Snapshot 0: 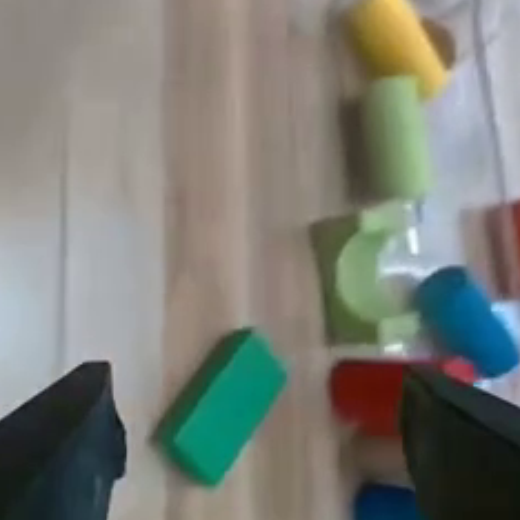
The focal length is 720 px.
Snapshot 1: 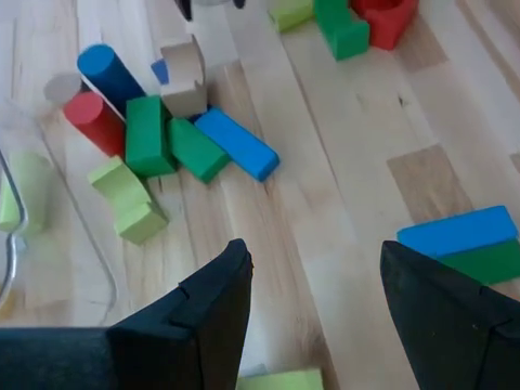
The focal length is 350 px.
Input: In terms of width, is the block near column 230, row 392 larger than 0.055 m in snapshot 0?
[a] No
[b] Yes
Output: a
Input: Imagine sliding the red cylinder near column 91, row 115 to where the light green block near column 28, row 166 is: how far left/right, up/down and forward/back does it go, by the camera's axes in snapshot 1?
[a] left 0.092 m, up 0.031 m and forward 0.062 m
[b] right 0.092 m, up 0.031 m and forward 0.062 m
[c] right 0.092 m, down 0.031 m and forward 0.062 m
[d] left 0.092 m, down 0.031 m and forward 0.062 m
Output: d
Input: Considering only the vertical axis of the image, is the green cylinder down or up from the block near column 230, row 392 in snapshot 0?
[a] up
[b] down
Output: a
